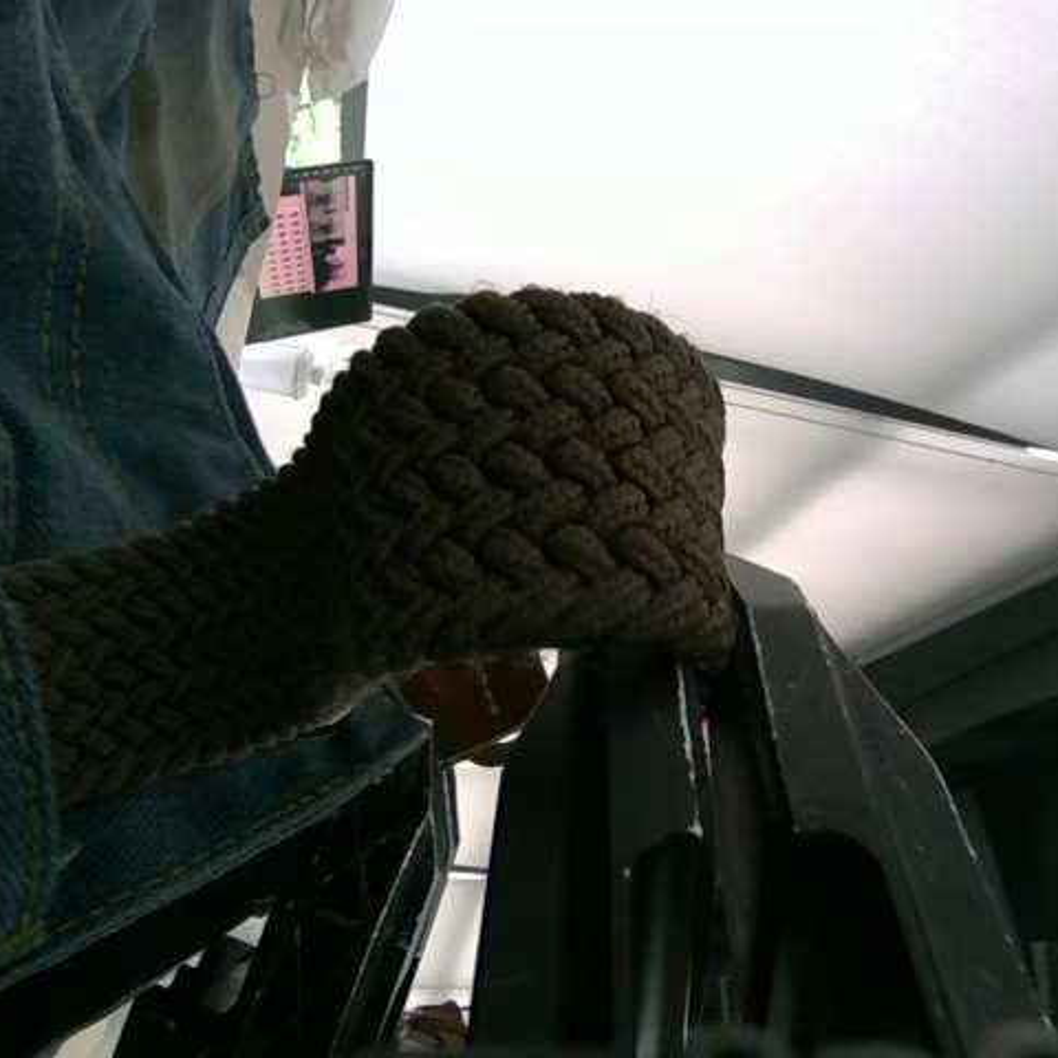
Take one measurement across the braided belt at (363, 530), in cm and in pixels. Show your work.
True size ≈ 6.6 cm
Edges: (16, 606), (721, 453)
Apparent size = √((721 − 16)² + (606 − 453)²) = 721 px
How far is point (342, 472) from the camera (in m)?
0.075
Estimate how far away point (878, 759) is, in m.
0.067
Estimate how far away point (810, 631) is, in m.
0.075
